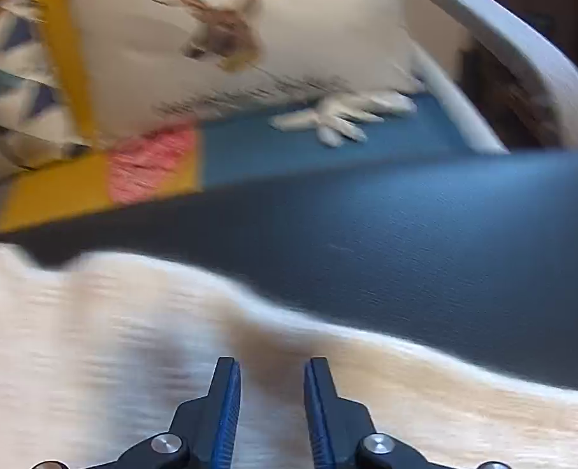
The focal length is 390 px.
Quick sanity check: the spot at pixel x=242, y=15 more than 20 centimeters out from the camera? yep
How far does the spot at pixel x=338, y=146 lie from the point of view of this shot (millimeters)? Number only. 505
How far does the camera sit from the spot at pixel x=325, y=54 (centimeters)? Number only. 51.1
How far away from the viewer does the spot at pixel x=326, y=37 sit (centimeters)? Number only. 49.9
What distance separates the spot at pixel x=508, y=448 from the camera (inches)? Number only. 4.0
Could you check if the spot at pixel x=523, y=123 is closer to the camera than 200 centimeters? yep
